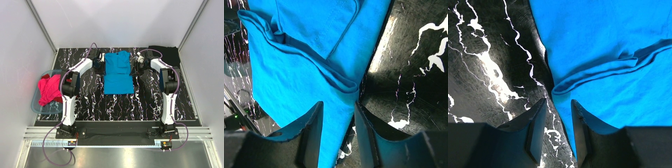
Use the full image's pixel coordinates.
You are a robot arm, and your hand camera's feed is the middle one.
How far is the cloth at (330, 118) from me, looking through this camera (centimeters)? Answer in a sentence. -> Seen from the camera, the cloth at (330, 118) lies at a depth of 18.5 centimeters.
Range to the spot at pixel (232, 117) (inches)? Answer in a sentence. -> From the lens, the spot at pixel (232, 117) is about 23.0 inches away.
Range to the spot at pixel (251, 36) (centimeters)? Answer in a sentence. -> The camera is separated from the spot at pixel (251, 36) by 25.2 centimeters.
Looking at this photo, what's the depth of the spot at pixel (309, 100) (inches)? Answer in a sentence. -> In this image, the depth of the spot at pixel (309, 100) is roughly 8.0 inches.
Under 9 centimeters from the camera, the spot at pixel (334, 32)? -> Nope.
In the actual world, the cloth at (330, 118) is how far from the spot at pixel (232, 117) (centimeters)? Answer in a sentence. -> A string stretched from the cloth at (330, 118) to the spot at pixel (232, 117) would measure 55.8 centimeters.
